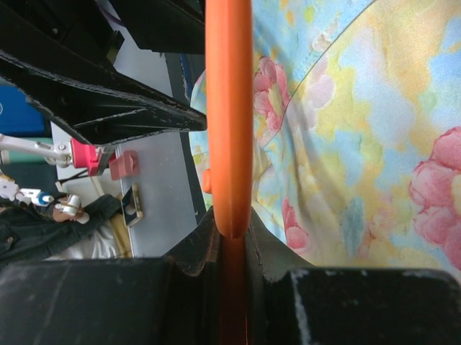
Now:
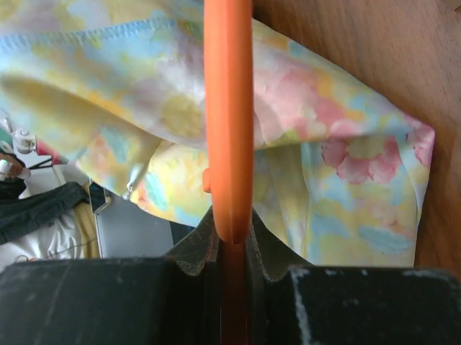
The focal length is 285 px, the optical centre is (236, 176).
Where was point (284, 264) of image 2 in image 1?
on the gripper
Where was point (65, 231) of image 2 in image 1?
[104, 241]
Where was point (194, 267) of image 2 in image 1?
on the gripper
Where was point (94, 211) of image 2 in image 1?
[128, 224]
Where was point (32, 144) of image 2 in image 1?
[69, 157]
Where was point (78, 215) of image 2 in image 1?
[114, 226]
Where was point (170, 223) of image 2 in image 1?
hidden
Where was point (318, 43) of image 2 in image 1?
hidden
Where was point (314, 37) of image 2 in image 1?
hidden
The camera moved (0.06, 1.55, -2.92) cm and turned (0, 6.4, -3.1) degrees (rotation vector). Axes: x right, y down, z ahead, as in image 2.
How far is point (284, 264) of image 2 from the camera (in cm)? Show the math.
Same point in image 1: it moves with the camera, so can't triangulate
Depth by eye ~ 7.6 cm
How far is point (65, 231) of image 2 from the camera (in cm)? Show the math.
Same point in image 1: (104, 241)
Lens distortion: small
Corrected for the turn = (104, 241) rotated by (0, -6.4, 3.1) degrees = (59, 236)
Disparity in x = 59 - 65 = -6 px, too small to triangulate
Depth by eye ~ 104.3 cm
